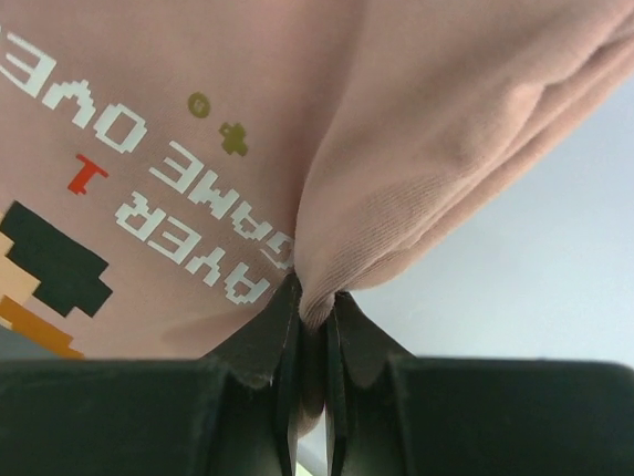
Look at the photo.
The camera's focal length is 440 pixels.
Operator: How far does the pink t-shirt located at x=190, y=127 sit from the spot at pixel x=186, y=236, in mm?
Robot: Around 47 mm.
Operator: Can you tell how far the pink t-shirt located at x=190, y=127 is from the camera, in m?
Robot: Around 0.177 m.
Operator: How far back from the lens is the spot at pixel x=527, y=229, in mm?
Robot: Around 291 mm.
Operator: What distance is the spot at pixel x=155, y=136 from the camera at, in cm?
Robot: Around 17.9 cm.
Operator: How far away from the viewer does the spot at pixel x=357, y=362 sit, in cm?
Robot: Around 7.3 cm.
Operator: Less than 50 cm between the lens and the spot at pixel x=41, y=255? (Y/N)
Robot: Y.
